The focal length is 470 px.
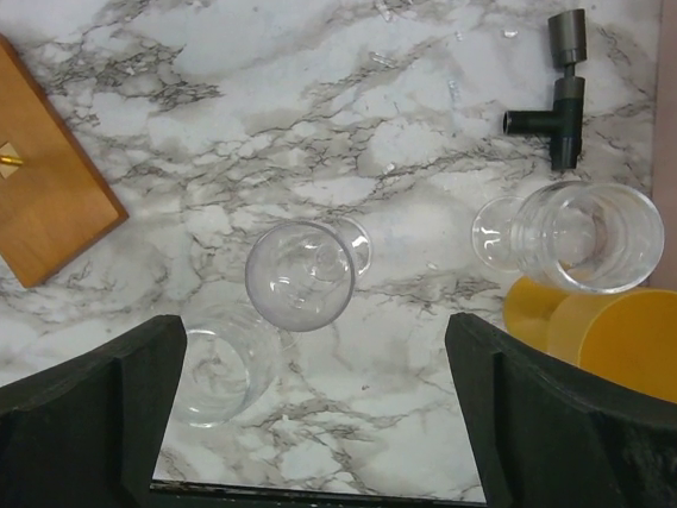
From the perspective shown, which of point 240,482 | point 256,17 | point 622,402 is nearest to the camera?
point 622,402

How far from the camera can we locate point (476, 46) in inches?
16.31

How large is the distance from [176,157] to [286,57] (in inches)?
5.40

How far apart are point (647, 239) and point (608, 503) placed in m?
0.22

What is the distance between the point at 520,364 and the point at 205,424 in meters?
0.22

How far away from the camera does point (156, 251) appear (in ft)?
1.46

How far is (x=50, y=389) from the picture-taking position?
0.09 metres

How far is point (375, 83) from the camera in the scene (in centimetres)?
42.2

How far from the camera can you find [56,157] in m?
0.43

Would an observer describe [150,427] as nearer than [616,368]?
Yes

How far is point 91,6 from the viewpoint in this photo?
437mm

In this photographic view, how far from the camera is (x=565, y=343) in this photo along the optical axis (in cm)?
28.6

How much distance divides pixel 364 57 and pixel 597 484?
16.26 inches

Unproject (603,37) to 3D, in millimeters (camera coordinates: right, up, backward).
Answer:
(230, 187, -406)

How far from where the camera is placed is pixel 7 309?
0.46 meters

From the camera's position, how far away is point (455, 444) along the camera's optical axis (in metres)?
0.44

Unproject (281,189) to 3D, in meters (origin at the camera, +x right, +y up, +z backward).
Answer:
(-0.053, 0.059, -0.434)

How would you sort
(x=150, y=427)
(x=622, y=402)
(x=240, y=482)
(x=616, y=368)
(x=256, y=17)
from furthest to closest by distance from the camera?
(x=240, y=482) > (x=256, y=17) > (x=616, y=368) > (x=150, y=427) > (x=622, y=402)

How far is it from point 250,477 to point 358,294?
8.35 inches

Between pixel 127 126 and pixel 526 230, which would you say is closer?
pixel 526 230

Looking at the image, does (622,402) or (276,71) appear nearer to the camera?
(622,402)

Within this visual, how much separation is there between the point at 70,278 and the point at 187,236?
12.7 cm

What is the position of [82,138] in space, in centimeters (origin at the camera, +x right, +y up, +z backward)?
(-24.5, 11.1, -44.4)
